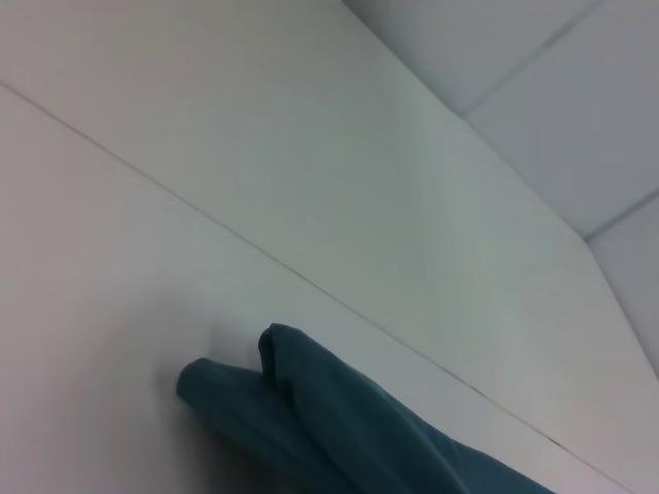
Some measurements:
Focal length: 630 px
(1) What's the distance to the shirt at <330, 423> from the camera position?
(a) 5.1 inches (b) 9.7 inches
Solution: b
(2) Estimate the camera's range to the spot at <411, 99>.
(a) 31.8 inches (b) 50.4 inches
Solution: a
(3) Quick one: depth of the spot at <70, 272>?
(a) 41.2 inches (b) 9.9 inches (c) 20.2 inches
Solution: b
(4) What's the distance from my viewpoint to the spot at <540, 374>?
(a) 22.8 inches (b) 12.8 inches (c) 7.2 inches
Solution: a
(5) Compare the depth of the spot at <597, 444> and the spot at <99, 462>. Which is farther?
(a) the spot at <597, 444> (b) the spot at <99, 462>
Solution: a
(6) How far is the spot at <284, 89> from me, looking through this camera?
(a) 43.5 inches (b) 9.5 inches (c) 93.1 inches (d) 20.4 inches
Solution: d
